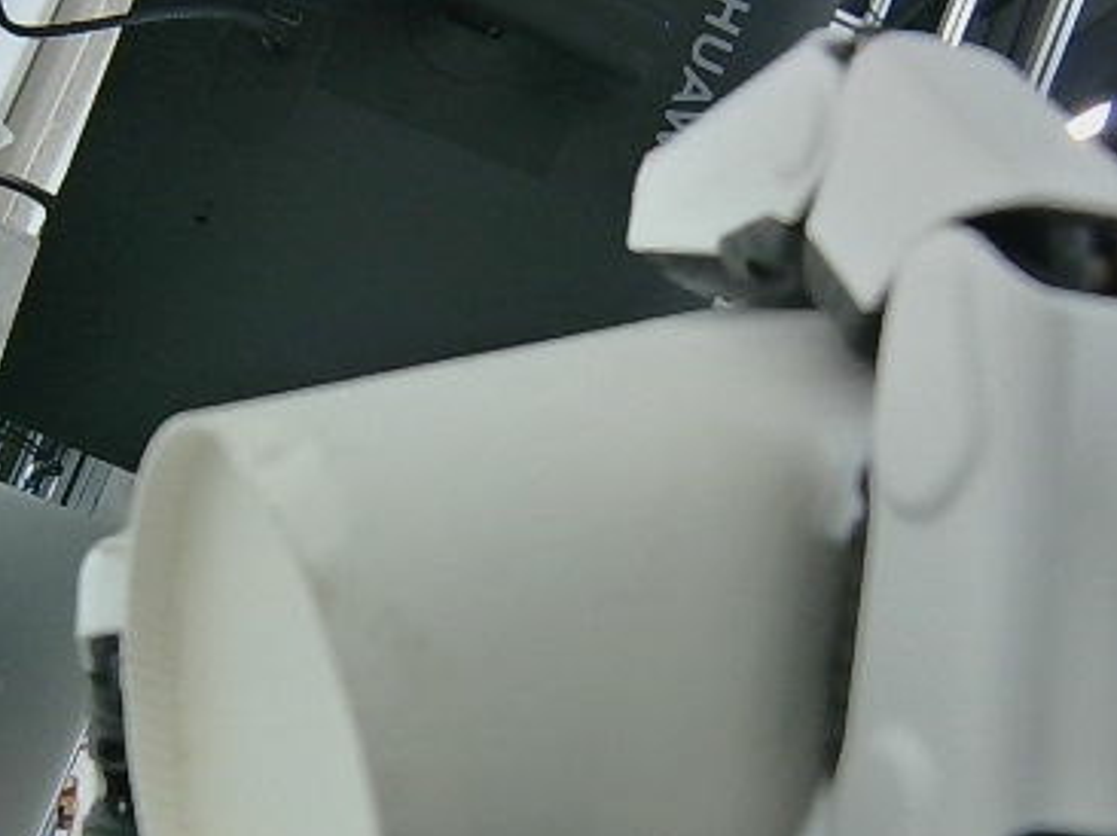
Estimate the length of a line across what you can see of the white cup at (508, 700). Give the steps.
Actual span ≈ 5.4 cm
Edge pixels: (134, 775), (834, 636)
Apparent span = √((834 - 134)² + (775 - 636)²) = 714 px
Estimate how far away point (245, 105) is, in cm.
67.9
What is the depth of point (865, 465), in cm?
9.5
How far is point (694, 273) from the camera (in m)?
0.118
